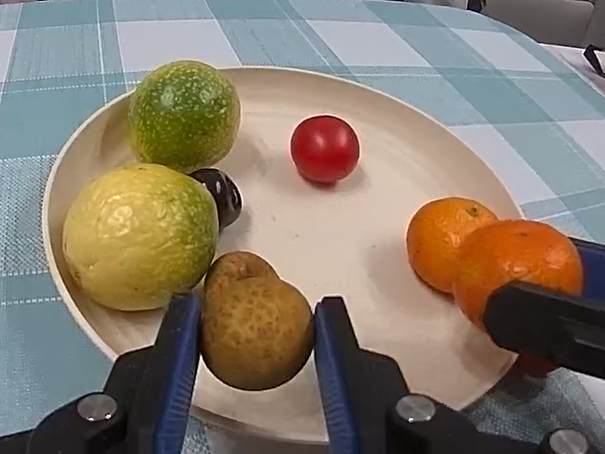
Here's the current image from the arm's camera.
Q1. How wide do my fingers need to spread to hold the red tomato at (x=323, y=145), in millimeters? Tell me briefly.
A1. The red tomato at (x=323, y=145) is roughly 30 mm across.

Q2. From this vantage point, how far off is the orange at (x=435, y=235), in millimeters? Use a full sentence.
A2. The range from the camera to the orange at (x=435, y=235) is 181 mm.

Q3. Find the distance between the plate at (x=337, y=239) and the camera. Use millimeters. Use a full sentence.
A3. The camera is separated from the plate at (x=337, y=239) by 206 mm.

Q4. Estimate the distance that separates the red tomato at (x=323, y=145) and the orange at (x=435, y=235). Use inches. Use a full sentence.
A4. The actual distance between the red tomato at (x=323, y=145) and the orange at (x=435, y=235) is close to 2.5 in.

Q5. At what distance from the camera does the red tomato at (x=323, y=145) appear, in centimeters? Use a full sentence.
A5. The red tomato at (x=323, y=145) is at a depth of 21.7 cm.

